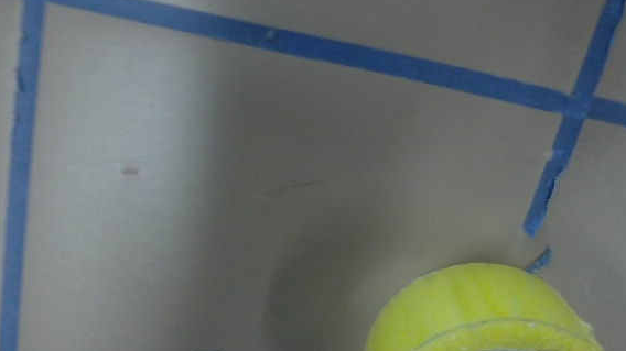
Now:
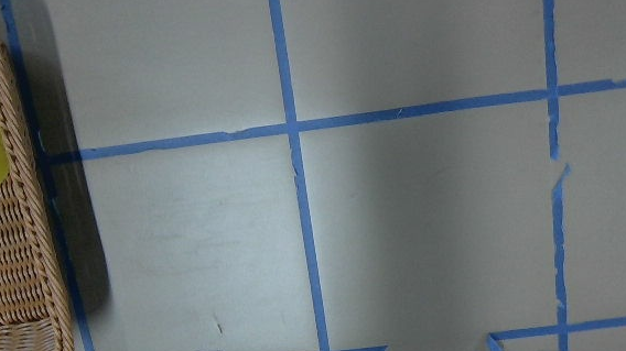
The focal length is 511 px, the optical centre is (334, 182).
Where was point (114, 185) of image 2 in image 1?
out of view
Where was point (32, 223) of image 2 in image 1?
out of view
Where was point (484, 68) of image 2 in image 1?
[466, 8]
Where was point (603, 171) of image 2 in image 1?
[607, 282]
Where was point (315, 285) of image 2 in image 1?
[22, 309]
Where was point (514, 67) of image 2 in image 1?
[525, 28]
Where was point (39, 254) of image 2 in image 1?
out of view
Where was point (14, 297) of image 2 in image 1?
out of view
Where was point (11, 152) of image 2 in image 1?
out of view
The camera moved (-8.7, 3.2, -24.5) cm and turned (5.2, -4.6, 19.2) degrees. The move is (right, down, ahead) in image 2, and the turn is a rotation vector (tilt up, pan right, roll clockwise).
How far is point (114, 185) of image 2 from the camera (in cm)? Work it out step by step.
Match in image 1: out of view, so can't triangulate
Depth by eye ≈ 49.3 cm
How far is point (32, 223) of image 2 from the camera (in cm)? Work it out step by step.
Match in image 1: out of view, so can't triangulate
Depth by eye ≈ 43.8 cm
